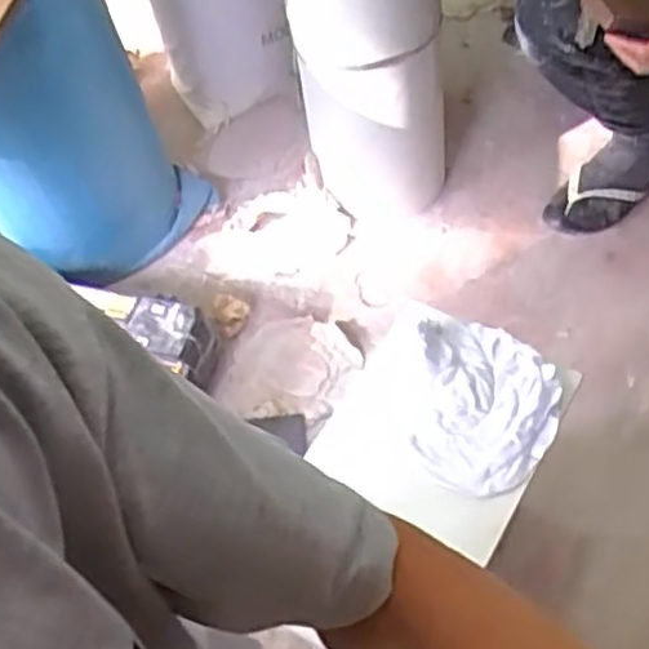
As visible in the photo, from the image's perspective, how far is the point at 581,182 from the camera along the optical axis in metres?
1.41

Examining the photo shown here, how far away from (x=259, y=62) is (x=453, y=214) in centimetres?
46.8

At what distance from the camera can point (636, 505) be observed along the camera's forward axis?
113.1 cm

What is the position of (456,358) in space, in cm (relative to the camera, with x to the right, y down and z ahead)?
(13.2, 3.4, 84.9)

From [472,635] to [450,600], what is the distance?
0.72 inches

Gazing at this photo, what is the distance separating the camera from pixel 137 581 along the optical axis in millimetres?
310

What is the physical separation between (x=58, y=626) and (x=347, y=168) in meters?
1.19

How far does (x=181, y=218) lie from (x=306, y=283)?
0.27m

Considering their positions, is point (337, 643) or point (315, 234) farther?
point (315, 234)

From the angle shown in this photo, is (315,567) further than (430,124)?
No

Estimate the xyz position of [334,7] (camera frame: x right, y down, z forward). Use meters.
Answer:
(0.014, -0.414, 1.116)

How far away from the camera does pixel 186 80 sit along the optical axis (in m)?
1.69

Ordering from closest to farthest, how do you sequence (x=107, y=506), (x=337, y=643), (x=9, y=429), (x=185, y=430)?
(x=9, y=429) < (x=107, y=506) < (x=185, y=430) < (x=337, y=643)

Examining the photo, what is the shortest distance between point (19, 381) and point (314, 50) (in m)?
1.07

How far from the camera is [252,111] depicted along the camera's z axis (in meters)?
1.62

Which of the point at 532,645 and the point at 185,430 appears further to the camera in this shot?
the point at 532,645

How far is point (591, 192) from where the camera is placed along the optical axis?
1.38 meters

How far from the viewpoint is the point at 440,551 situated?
395 millimetres

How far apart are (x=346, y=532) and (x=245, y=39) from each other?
4.441 ft

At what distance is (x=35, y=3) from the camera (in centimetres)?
114.0

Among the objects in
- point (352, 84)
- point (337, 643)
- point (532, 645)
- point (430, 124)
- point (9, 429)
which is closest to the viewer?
point (9, 429)

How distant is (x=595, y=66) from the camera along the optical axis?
1.10 metres

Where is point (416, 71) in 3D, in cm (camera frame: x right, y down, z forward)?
(13.8, -38.0, 127.6)
